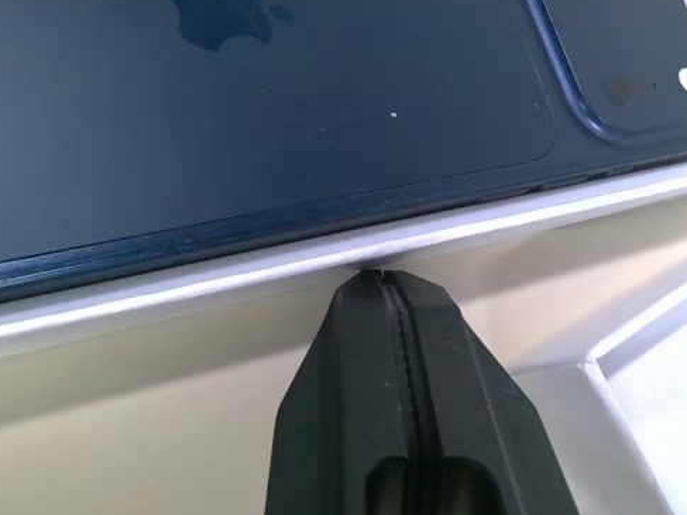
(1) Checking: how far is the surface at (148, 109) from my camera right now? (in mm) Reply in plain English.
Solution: Measured from the camera, the surface at (148, 109) is 85 mm away.
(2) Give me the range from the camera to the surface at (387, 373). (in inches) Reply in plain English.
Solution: The distance from the camera to the surface at (387, 373) is 3 in.
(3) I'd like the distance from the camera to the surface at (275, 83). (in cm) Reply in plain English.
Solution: The surface at (275, 83) is at a depth of 9 cm.
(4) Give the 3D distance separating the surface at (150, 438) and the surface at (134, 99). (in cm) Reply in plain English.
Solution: Measured point to point, the surface at (150, 438) and the surface at (134, 99) are 6 cm apart.
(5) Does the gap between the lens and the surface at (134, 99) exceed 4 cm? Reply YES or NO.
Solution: YES
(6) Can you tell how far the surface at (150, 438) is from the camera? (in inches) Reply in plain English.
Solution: The z-distance from the camera to the surface at (150, 438) is 4 in.
